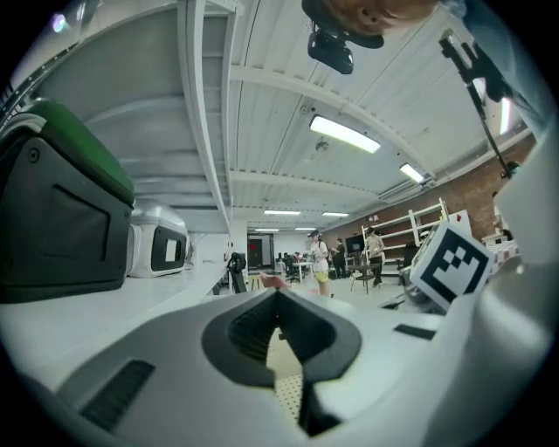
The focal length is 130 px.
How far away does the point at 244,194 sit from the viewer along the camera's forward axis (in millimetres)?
3582

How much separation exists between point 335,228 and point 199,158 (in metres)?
5.892

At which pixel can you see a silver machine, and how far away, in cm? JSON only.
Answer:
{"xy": [160, 248], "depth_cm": 33.6}

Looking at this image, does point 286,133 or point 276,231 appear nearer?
point 286,133

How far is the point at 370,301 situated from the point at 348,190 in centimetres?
285.5

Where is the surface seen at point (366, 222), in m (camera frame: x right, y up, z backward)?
(3.427, 0.057, -4.548)

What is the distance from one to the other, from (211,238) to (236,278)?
14.675 ft

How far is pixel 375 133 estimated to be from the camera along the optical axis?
5.360 feet

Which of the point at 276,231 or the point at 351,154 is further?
the point at 276,231

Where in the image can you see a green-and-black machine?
(51, 209)

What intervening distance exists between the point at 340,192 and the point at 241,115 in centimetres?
309.1

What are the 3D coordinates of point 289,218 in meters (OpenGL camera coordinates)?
(0.486, 0.211, -5.527)

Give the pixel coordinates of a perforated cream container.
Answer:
[286,384]

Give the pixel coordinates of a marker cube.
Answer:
(451, 261)

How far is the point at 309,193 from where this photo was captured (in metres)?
3.755

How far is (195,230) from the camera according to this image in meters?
1.378

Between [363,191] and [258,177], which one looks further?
[363,191]

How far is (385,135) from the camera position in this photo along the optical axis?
1443 mm

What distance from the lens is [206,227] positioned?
1282mm

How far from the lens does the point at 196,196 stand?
2.214ft

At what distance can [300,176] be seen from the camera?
295.8cm

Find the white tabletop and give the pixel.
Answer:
(132, 300)
